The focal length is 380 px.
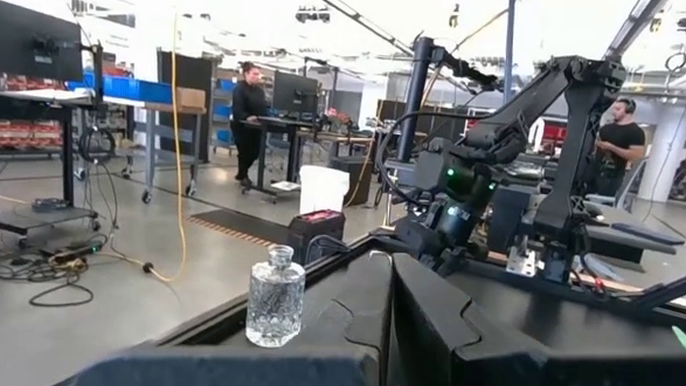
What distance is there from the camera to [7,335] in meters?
1.697

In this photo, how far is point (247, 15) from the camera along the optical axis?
17.831ft

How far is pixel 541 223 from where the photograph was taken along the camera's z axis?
67.0cm

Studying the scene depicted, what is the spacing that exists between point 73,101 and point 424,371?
129.43 inches

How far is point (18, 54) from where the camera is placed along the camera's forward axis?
2.399 m

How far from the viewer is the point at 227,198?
434.8cm

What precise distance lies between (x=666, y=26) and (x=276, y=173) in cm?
505.4

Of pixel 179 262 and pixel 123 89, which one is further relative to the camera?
pixel 123 89

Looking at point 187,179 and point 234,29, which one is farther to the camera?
point 234,29

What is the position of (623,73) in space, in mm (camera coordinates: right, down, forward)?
(438, -187, 573)

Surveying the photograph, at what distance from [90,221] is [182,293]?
1.400m

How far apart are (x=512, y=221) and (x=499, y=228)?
0.138 ft

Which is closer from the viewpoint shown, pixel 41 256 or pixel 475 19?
pixel 41 256

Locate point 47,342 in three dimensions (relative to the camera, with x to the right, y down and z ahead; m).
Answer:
(-1.297, 0.655, 1.681)

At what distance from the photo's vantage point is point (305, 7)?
5308 mm

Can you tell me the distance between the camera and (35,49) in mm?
2488

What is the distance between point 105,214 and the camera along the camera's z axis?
10.750 feet
